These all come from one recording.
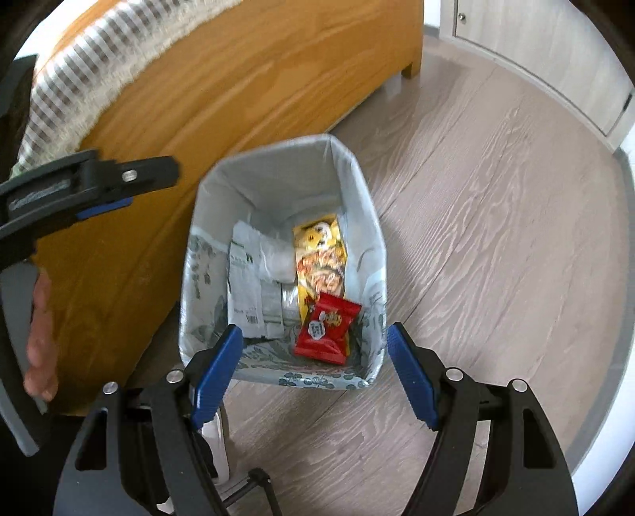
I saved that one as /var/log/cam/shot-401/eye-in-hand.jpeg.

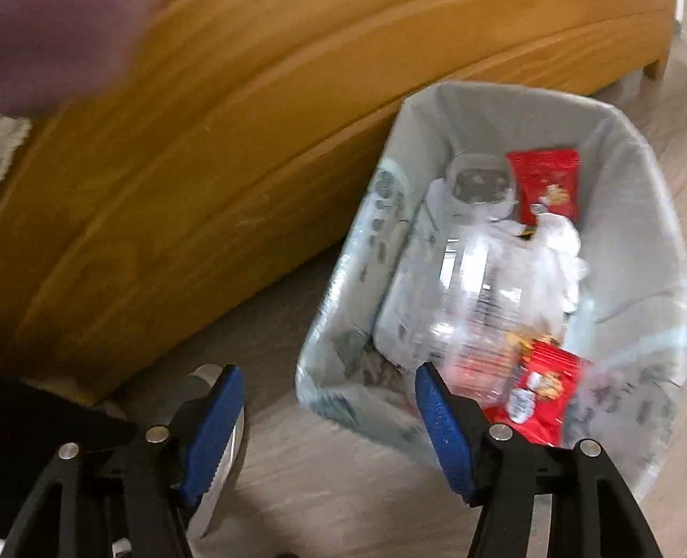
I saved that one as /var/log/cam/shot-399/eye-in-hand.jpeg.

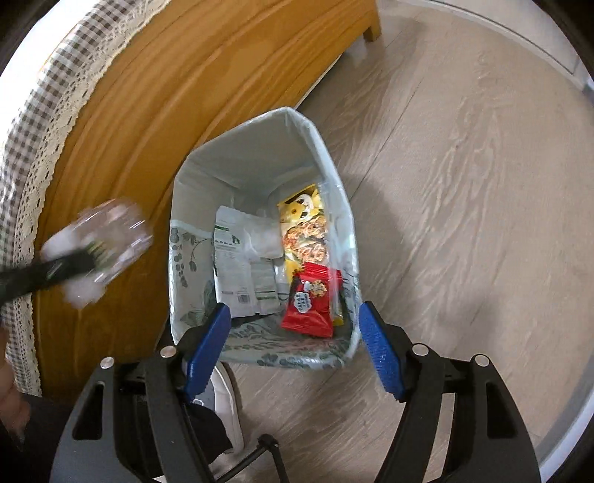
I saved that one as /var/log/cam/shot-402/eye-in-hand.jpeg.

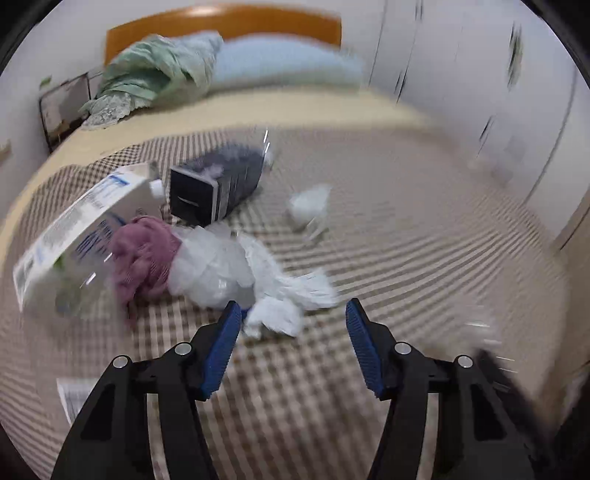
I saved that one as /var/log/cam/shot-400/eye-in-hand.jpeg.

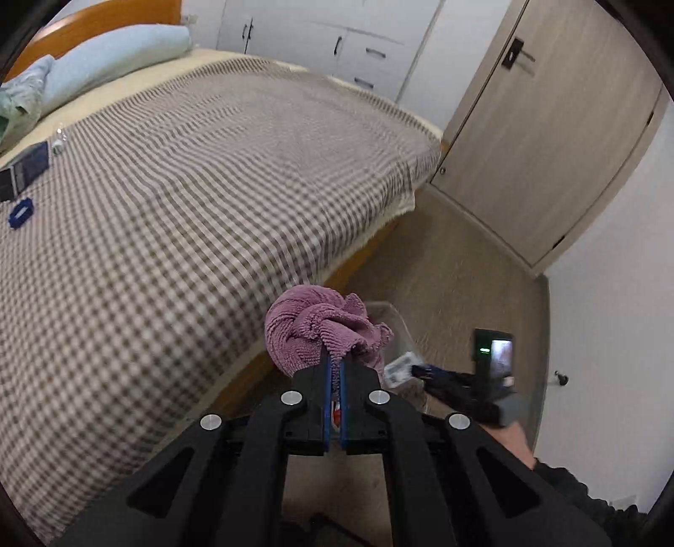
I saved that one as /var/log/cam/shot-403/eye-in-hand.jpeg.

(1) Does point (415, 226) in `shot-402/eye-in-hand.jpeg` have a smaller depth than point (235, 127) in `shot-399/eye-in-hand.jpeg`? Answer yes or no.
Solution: no
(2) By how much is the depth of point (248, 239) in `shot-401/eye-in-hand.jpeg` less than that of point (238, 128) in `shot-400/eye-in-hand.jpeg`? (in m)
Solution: 0.079 metres
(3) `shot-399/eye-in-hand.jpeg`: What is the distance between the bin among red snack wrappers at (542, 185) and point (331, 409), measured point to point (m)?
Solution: 0.286 metres
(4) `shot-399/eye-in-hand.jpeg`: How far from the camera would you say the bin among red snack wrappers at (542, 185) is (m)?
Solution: 0.276 metres
